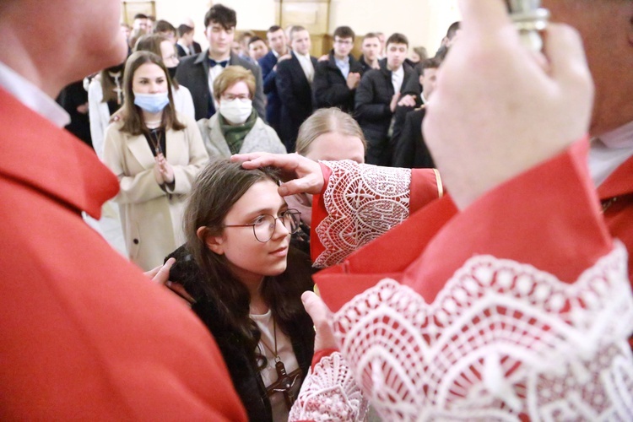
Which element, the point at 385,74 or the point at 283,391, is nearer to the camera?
the point at 283,391

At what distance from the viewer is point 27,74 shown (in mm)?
537

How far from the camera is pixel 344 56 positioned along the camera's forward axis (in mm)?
4797

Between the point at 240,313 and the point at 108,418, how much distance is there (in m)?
0.92

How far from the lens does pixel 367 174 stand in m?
1.18

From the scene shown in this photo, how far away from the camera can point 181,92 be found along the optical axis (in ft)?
10.7

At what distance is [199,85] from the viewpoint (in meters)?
3.63

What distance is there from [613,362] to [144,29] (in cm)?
624

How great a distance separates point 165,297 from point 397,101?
12.0 feet

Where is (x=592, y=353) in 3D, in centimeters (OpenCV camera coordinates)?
(23, 12, 40)

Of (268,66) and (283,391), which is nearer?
(283,391)

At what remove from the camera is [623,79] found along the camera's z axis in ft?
2.09

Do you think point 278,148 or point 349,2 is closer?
point 278,148

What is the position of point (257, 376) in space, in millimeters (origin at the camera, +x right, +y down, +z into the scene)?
(-158, 446, 1314)

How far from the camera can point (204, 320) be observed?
1.36m

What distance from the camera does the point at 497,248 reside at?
42 cm

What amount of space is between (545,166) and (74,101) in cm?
369

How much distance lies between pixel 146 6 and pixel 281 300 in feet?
32.0

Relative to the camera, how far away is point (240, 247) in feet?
4.79

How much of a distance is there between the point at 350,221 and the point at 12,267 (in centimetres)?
78

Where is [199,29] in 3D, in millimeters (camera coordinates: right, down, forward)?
(-2287, -3559, 9523)

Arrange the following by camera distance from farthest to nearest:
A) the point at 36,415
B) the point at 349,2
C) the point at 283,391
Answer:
the point at 349,2, the point at 283,391, the point at 36,415

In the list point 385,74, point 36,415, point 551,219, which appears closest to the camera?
point 551,219
